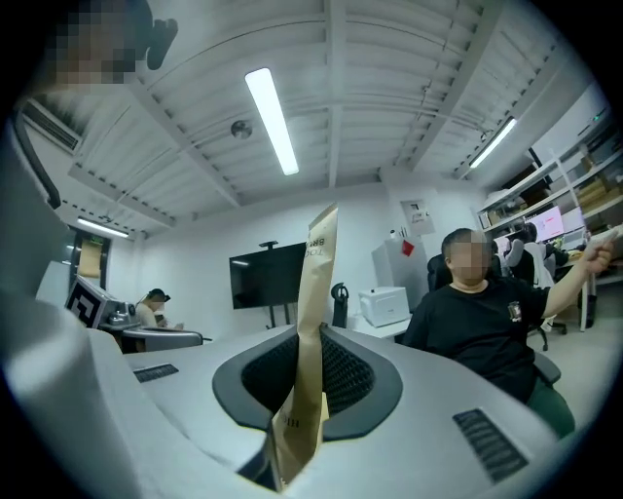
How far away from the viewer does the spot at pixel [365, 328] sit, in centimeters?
approximately 134.0 centimeters
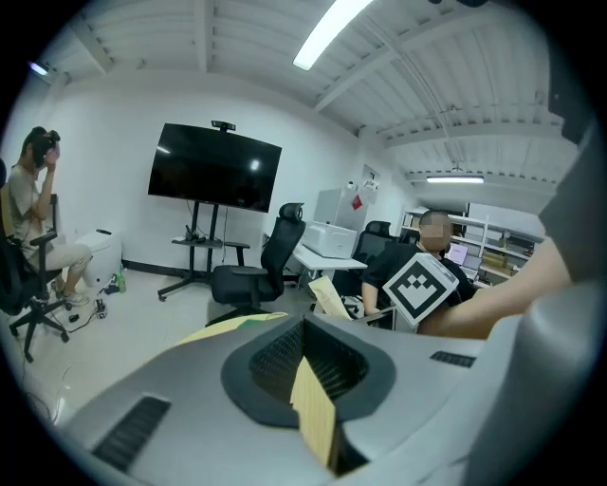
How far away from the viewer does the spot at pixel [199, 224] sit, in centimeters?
approximately 187.9 centimeters
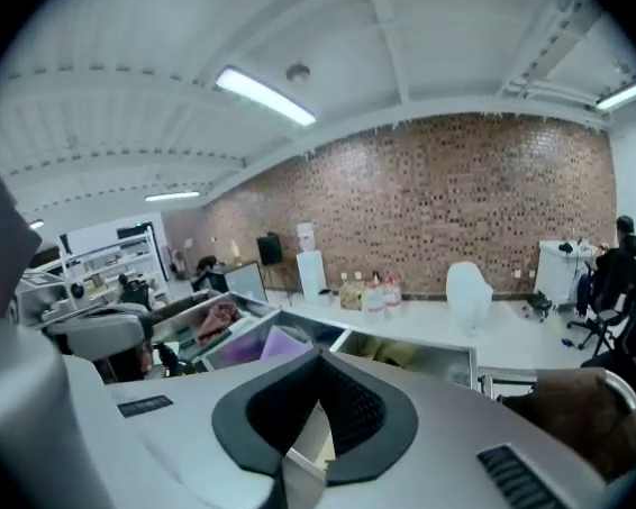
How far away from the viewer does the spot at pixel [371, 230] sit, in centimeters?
approximately 304.8 centimeters
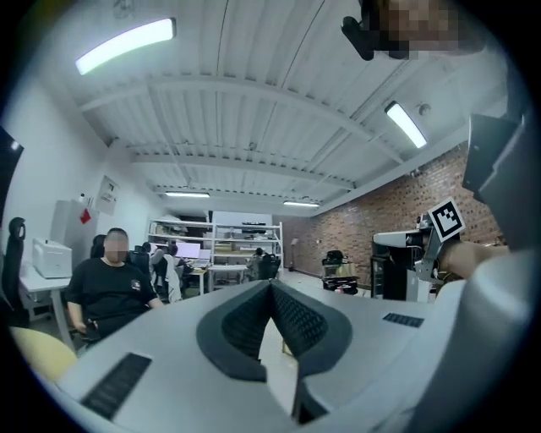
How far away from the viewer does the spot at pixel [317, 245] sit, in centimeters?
approximately 634.2 centimeters
